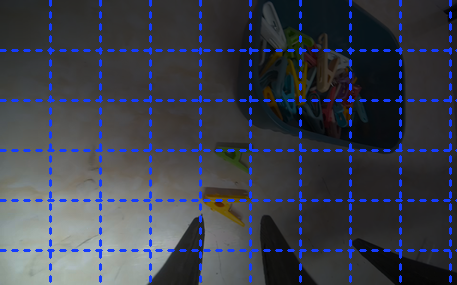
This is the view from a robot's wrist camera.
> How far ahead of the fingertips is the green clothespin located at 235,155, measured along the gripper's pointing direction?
9.3 cm
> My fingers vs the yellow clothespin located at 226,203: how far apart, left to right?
left: 0.3 cm
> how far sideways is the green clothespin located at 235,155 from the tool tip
right: 0.7 cm
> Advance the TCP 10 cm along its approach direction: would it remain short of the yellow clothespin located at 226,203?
no
